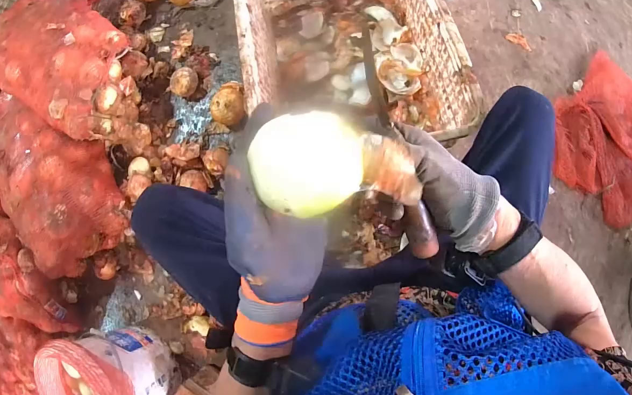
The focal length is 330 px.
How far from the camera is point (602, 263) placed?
60.9 centimetres

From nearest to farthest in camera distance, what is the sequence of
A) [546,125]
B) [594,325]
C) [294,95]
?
[594,325], [546,125], [294,95]

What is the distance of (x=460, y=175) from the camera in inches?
9.78

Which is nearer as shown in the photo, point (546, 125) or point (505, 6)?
point (546, 125)

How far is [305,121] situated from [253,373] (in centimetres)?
23.1

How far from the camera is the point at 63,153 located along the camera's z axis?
2.060 ft

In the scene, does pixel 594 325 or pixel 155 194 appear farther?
pixel 155 194

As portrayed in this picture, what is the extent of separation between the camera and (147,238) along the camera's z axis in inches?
16.26

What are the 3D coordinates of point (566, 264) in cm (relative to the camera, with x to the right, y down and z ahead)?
(24.1, 6.7, 24.7)

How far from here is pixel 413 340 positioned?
0.21 metres

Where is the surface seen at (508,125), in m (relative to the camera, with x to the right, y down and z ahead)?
(0.242, -0.089, 0.358)

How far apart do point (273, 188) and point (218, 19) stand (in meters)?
0.83

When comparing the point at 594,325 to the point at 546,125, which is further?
the point at 546,125

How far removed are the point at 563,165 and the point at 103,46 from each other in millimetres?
1169

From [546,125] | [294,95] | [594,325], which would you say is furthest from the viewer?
[294,95]

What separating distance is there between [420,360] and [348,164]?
0.467 ft

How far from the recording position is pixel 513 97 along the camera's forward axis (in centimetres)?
36.0

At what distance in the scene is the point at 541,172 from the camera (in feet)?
1.12

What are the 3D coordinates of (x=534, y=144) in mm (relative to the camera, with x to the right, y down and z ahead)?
(271, -63, 343)

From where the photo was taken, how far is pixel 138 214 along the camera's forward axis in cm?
41.4

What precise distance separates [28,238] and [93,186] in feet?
0.78

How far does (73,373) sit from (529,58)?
1393mm

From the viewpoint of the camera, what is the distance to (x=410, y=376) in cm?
18.9
